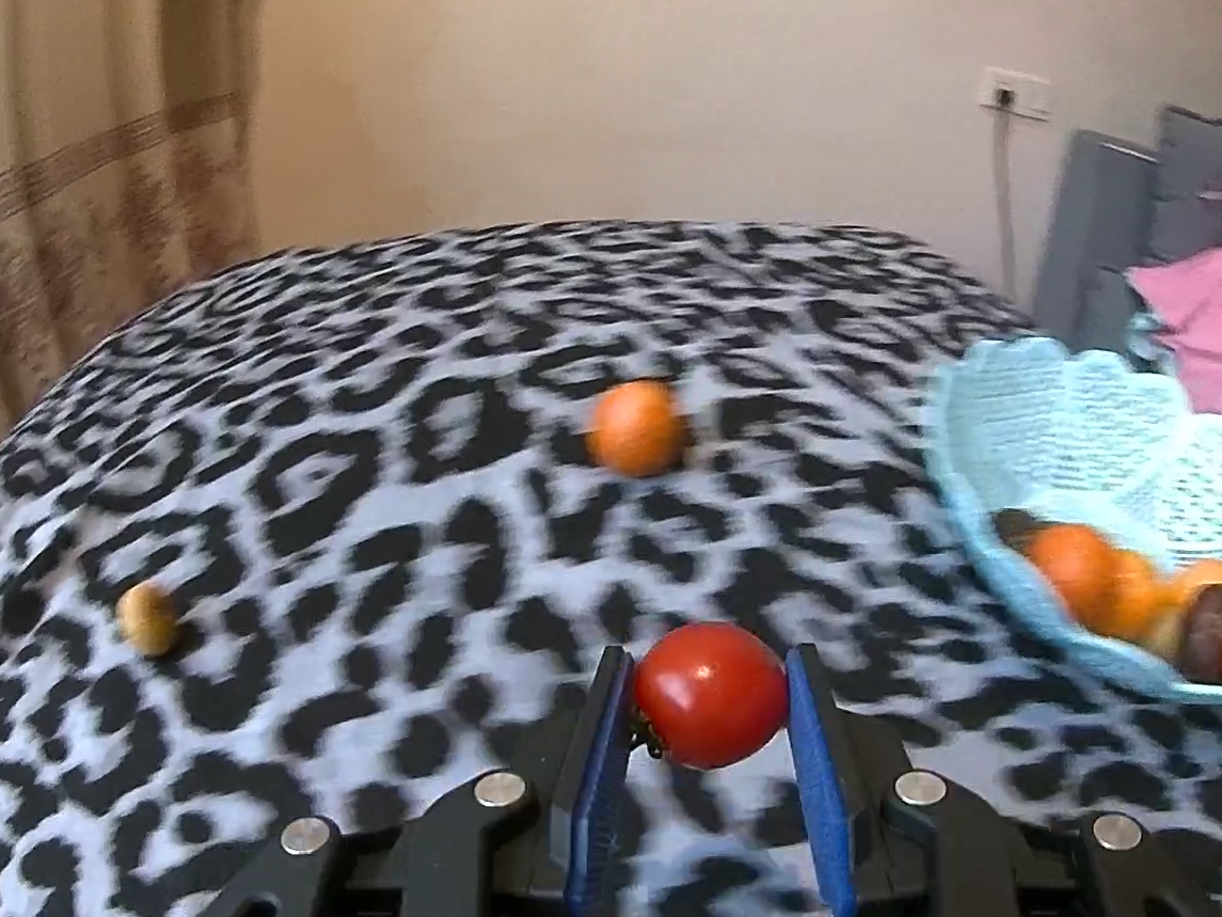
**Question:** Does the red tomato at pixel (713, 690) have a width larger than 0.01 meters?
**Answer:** Yes

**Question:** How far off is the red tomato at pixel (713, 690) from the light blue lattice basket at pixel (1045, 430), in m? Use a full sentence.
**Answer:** The real-world distance between the light blue lattice basket at pixel (1045, 430) and the red tomato at pixel (713, 690) is approximately 0.274 meters.

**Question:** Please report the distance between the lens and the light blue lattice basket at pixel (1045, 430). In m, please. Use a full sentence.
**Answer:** The distance between the camera and the light blue lattice basket at pixel (1045, 430) comes out to 0.311 meters.

